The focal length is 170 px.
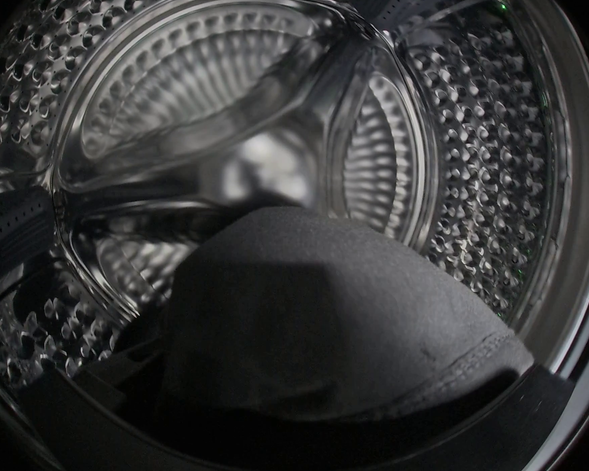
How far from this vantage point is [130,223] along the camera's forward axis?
13.0 cm

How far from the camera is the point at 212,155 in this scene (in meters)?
0.117

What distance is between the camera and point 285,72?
4.38 inches

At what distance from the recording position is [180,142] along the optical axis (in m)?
0.112

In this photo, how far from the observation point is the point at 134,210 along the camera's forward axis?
125 mm

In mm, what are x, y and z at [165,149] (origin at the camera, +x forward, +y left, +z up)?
(113, 105, 70)

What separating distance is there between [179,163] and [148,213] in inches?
2.18

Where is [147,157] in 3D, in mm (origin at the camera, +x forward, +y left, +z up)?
(113, 125, 66)

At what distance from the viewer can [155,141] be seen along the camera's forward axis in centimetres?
11.0

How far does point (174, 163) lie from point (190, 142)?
0.021m

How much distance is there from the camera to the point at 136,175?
11.4 centimetres

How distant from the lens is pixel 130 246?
135 mm

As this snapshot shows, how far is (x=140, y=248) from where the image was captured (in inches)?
5.25

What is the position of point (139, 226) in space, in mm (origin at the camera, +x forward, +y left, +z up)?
(132, 148, 8)
